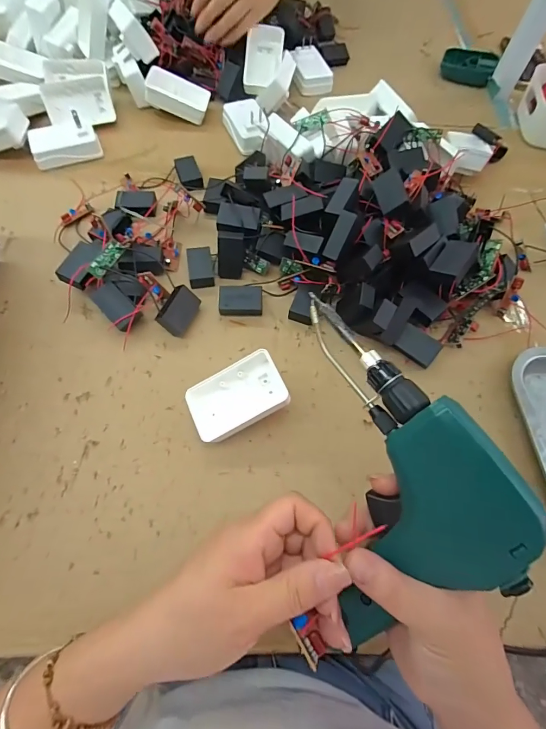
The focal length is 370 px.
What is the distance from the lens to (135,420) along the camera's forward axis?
357 millimetres

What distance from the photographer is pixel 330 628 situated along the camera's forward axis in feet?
0.647

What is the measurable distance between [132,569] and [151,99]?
615 mm

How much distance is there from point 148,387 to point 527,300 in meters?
0.451

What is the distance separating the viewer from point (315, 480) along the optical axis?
33.9cm

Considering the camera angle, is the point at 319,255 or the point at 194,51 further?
the point at 194,51

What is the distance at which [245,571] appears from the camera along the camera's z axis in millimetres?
193

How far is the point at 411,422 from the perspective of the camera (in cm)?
20.6

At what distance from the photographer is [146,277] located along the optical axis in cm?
38.3

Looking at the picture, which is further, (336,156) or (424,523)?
(336,156)

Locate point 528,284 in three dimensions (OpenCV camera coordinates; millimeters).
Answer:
(314, -99, 456)

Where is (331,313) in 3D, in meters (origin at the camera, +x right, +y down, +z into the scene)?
(0.038, -0.033, 0.242)

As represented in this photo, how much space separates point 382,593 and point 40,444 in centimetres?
31.4

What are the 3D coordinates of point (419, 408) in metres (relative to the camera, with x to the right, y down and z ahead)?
(0.081, 0.024, 0.205)

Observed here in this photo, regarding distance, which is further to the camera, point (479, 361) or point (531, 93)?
point (531, 93)

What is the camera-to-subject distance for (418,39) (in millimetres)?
714

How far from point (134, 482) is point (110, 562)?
0.064 m

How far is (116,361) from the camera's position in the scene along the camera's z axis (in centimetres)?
38.2

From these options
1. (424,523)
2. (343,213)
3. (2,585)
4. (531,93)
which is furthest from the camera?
(531,93)

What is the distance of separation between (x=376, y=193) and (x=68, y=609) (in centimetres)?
48.8

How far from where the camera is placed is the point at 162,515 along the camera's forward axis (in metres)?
0.322

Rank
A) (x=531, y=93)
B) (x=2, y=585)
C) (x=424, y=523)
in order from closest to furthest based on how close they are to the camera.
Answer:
(x=424, y=523) → (x=2, y=585) → (x=531, y=93)

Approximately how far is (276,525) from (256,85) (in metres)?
0.643
